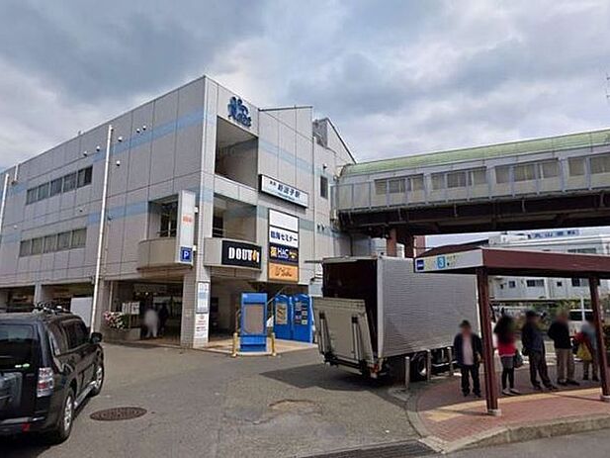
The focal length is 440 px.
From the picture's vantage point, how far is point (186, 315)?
18.9m

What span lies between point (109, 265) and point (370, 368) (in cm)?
1804

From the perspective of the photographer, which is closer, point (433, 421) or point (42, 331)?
point (42, 331)

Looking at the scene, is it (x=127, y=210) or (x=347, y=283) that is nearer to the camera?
(x=347, y=283)

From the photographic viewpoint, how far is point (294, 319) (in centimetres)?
2158

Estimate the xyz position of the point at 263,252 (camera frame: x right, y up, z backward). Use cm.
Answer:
(-215, -123, -2269)

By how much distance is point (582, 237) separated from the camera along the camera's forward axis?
4935cm

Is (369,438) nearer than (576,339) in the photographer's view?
Yes

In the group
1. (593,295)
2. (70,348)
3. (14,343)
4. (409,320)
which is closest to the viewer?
(14,343)

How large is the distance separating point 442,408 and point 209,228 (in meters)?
14.0

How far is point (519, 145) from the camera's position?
27672 mm

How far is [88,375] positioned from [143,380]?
3.23 m

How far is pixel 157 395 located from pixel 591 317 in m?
9.51

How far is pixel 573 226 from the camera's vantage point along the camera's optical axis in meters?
29.6

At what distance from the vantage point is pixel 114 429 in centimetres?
680

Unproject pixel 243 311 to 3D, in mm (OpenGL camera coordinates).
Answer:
(-2348, -3143, -16763)

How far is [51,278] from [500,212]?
28775mm

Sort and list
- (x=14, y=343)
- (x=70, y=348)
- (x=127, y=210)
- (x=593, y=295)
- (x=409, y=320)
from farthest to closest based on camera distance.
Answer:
(x=127, y=210) > (x=409, y=320) > (x=593, y=295) > (x=70, y=348) > (x=14, y=343)

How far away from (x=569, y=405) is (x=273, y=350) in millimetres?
9835

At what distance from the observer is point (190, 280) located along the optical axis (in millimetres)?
19260

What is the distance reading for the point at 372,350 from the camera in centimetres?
999

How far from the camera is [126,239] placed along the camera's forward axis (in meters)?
22.9

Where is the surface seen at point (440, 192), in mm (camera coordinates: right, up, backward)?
(8629, 2331, -27901)
